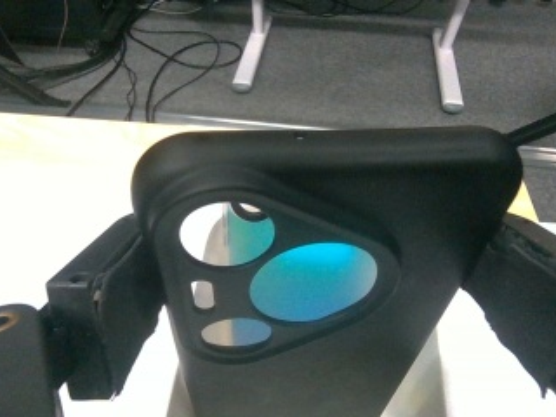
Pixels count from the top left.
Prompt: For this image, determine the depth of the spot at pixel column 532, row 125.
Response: 1102 mm

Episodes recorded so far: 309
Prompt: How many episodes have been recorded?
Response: 309 episodes have been recorded so far.

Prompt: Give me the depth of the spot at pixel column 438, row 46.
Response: 1495 mm

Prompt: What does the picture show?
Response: A black phone case with several cutouts is positioned between two black gripper fingers above a white surface.

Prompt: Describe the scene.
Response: A black phone case with rounded cutouts stands upright over a bright white surface, with black gripper fingers on both sides. Some of the cutouts show blue and teal colors. Behind it are a grey floor, dark cables and pale metal legs.

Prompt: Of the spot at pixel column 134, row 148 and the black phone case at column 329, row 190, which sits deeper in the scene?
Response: the spot at pixel column 134, row 148

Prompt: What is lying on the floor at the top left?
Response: Black cables

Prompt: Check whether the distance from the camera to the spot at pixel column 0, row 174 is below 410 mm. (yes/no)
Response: yes

